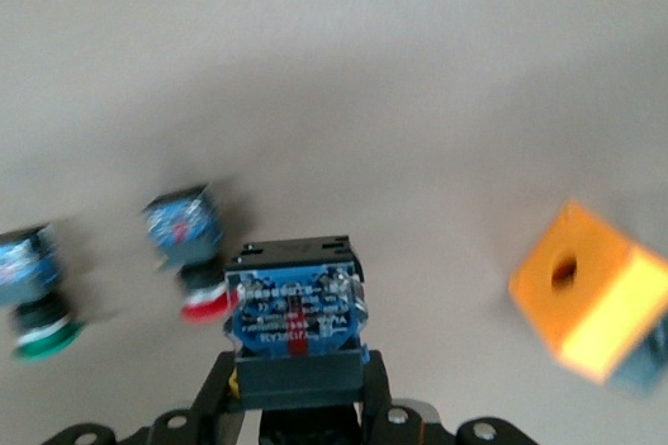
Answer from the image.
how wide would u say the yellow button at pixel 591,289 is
0.081 metres.
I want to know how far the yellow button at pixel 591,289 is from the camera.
0.266 metres.
